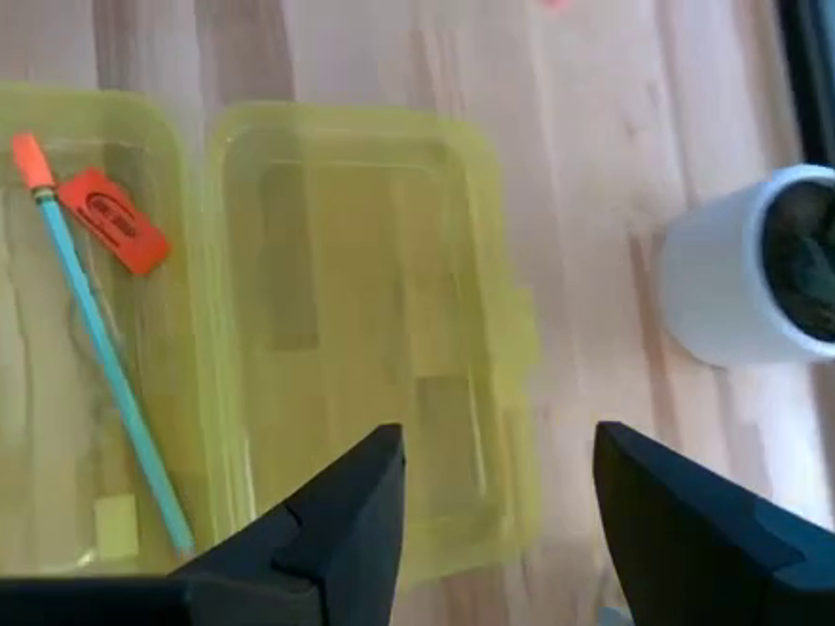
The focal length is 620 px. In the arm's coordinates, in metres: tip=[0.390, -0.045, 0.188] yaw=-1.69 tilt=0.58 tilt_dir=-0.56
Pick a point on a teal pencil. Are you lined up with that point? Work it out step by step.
Teal pencil: pixel (116, 370)
Spot straight below the gripper: (355, 448)
Gap right in the image ≈ -0.103 m
Gap up in the image ≈ 0.031 m
Image right, in the arm's axes = (cos(yaw), sin(yaw)) = (cos(-1.69), sin(-1.69)) = (-0.119, -0.993)
Image up, in the arm's axes = (-sin(yaw), cos(yaw)) = (0.993, -0.119)
Move = gap right × image right + gap up × image up = -0.103 × (-0.119, -0.993) + 0.031 × (0.993, -0.119) = (0.043, 0.099) m
New position = tip + move = (0.390, -0.045) + (0.043, 0.099) = (0.433, 0.054) m
Length of the move = √(0.043² + 0.099²) = 0.108 m
Lined up (within 0.02 m)? 0.108 ≥ 0.02, so no
